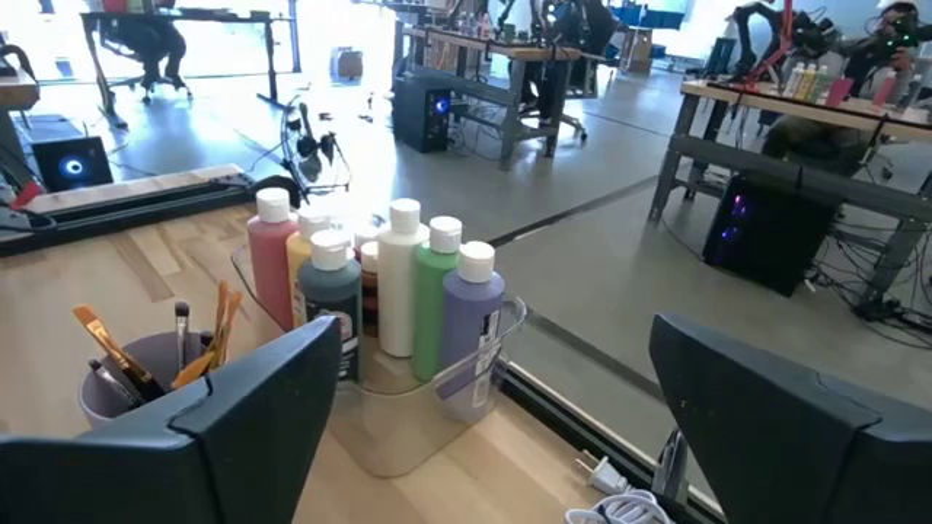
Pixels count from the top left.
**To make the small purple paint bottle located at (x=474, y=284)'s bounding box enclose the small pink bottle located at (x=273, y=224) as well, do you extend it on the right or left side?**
left

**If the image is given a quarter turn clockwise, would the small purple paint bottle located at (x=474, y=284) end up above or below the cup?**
below

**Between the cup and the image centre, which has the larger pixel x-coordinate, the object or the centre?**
the centre

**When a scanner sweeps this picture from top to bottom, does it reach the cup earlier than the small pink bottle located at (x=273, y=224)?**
no

